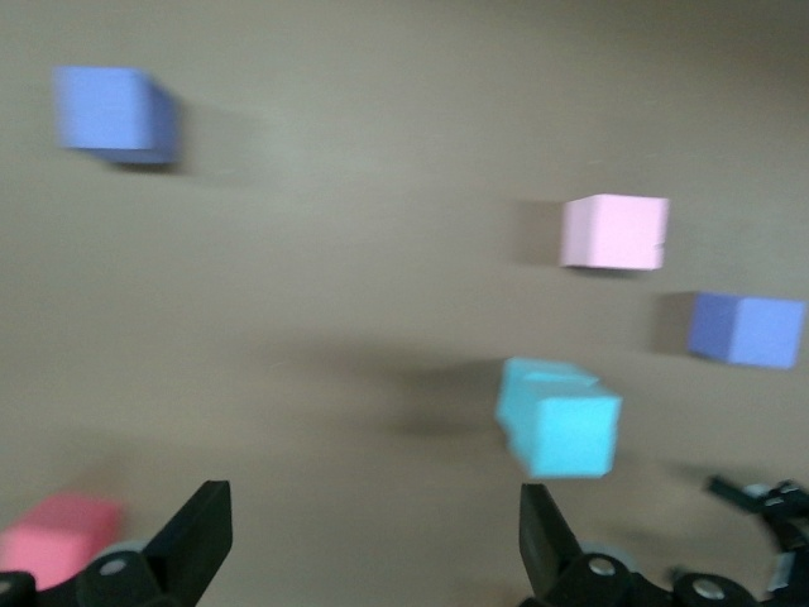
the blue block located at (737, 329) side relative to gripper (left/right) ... Right
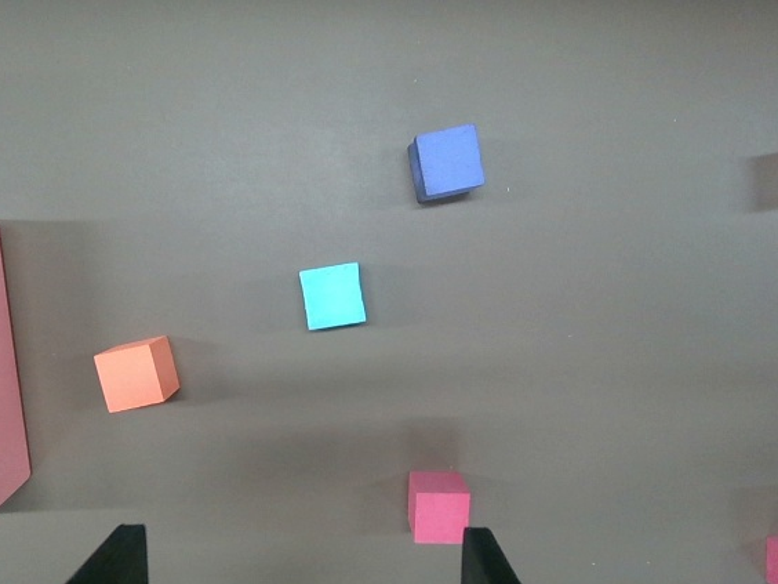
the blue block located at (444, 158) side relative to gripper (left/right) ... Right
